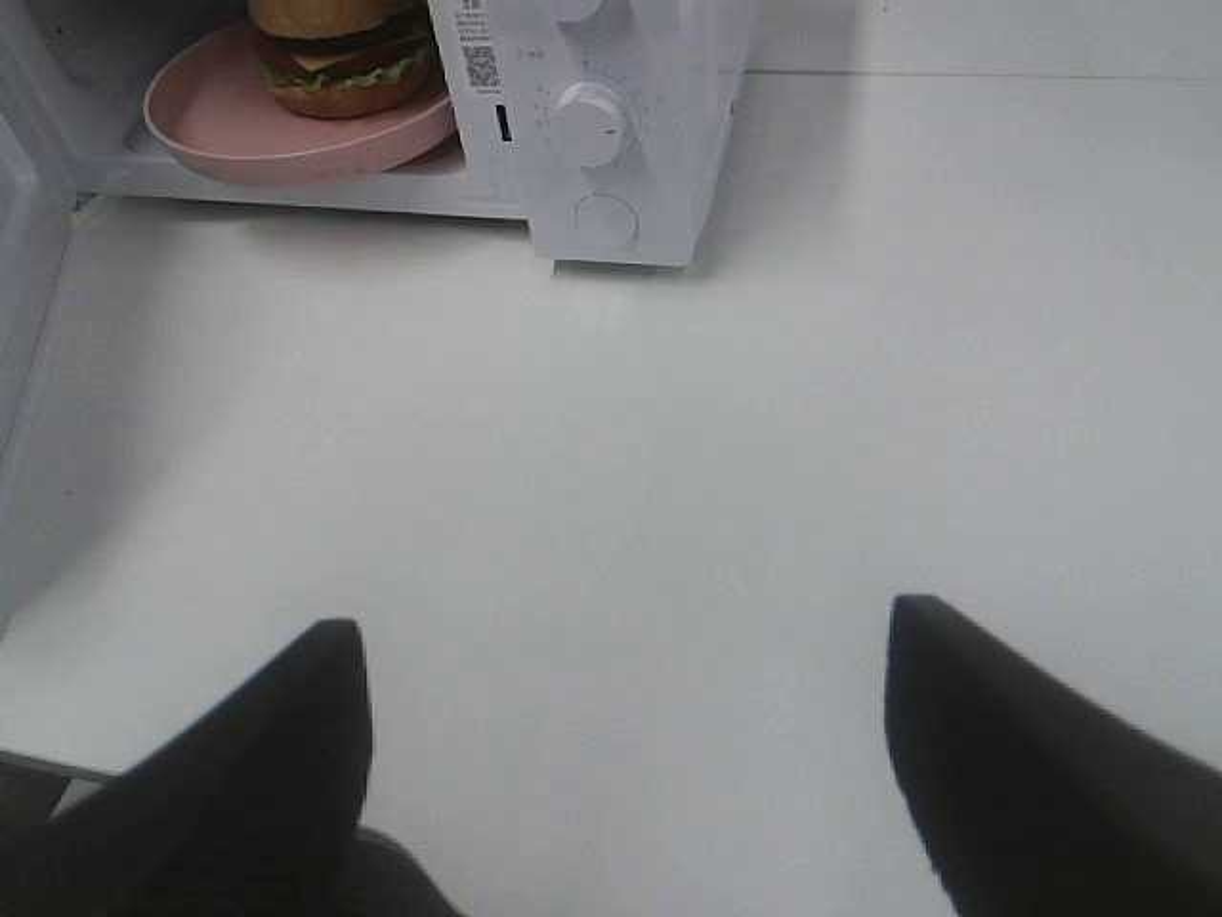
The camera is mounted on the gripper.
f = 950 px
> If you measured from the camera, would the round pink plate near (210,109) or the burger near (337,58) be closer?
burger
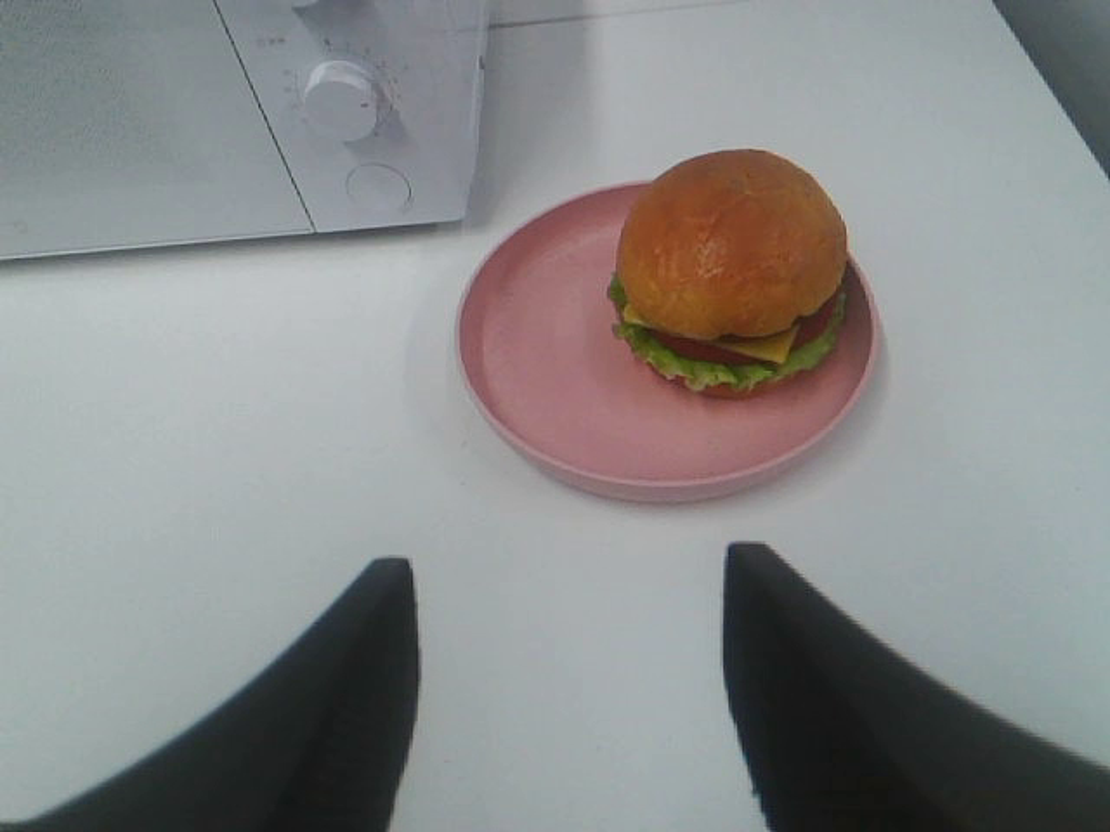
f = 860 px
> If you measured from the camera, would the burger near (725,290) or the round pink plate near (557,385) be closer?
burger
